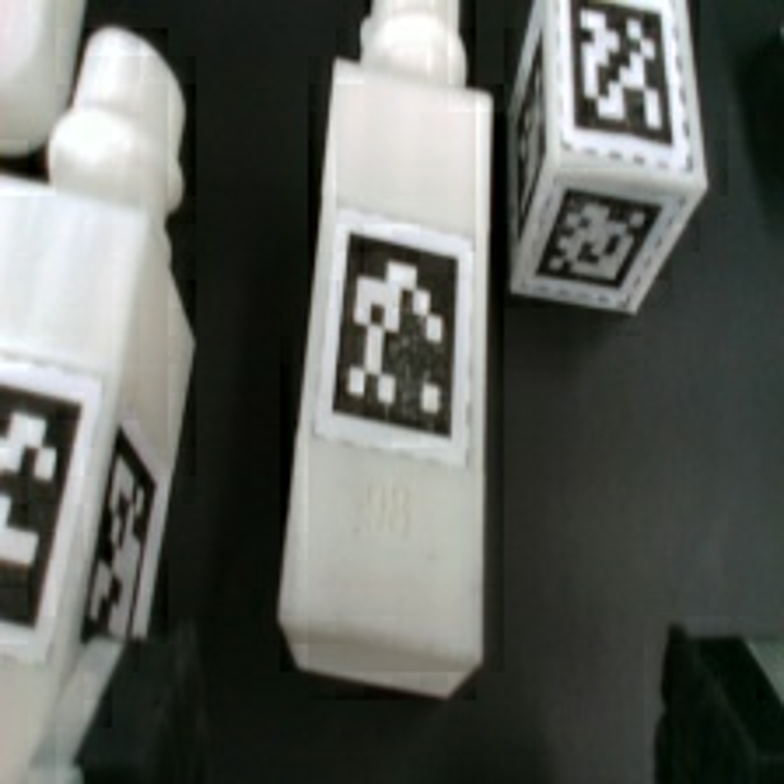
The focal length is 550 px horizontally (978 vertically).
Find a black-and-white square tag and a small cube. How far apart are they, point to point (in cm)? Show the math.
Black-and-white square tag: at (397, 341), depth ≈ 9.4 cm
Small cube: at (607, 159), depth ≈ 10.7 cm
Gap across the image ≈ 4.5 cm
Depth gap = 10.7 - 9.4 = 1.3 cm
Total distance = sqrt(gap across the image^2 + depth gap^2) = sqrt(4.5^2 + 1.3^2) = 4.7 cm
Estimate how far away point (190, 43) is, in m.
0.141
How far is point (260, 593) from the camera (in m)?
0.111
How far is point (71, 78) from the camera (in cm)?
12.7
